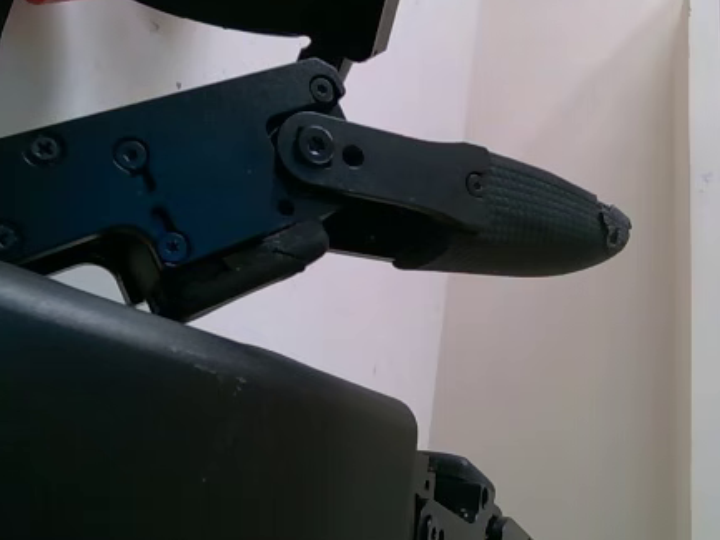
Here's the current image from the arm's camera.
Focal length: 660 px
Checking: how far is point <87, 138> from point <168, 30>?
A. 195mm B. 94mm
A
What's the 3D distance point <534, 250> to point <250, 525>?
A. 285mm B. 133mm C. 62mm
C
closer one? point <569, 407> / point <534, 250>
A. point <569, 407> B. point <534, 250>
B
